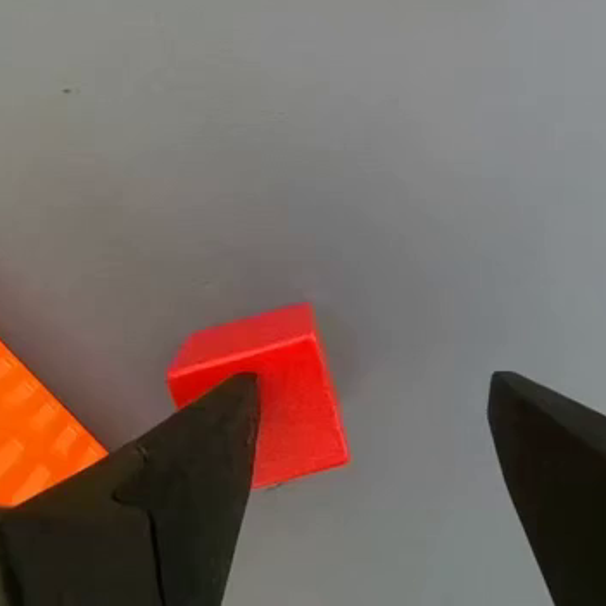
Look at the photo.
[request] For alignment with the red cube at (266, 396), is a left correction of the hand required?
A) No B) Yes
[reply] B
